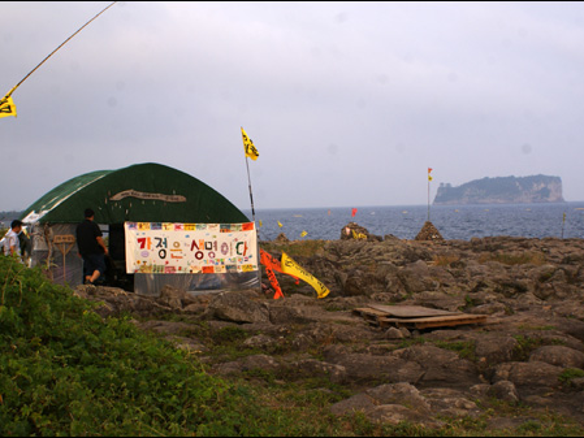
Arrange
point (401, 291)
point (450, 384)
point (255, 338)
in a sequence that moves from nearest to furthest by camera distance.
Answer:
point (450, 384) → point (255, 338) → point (401, 291)

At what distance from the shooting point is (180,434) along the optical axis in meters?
4.83

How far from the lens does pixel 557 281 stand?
605 inches

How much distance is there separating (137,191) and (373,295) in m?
6.58

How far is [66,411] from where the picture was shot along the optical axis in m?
4.72

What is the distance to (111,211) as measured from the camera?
50.0 feet

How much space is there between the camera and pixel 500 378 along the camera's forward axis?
793 centimetres

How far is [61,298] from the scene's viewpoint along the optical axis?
20.8ft

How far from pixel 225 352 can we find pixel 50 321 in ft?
12.9

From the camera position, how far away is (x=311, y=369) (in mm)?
8386

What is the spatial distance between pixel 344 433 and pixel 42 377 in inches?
108

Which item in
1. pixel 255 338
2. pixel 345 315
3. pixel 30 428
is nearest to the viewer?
pixel 30 428

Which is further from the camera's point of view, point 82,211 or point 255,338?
point 82,211

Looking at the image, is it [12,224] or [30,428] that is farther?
[12,224]

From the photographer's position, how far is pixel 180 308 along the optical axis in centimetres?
1238

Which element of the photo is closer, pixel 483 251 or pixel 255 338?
pixel 255 338

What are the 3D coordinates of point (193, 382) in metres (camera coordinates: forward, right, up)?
(5.65, -0.93, -1.54)

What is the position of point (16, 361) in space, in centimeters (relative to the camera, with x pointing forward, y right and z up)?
(488, -224, -116)

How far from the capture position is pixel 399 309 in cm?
1154

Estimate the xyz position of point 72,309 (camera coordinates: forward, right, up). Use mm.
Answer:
(6368, -2327, -964)

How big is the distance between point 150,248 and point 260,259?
358 centimetres

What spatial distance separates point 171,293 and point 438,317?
5.80 meters

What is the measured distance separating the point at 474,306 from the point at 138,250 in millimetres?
8003
